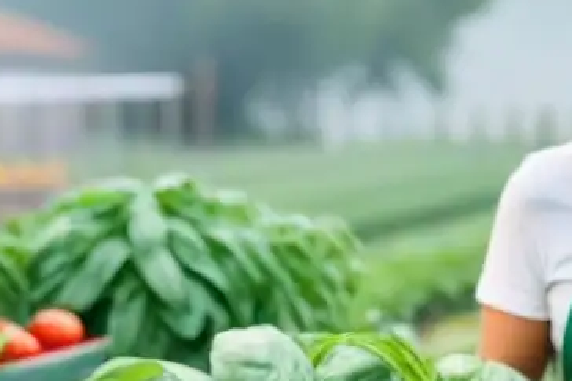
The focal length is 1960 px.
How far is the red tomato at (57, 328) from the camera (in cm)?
273.2
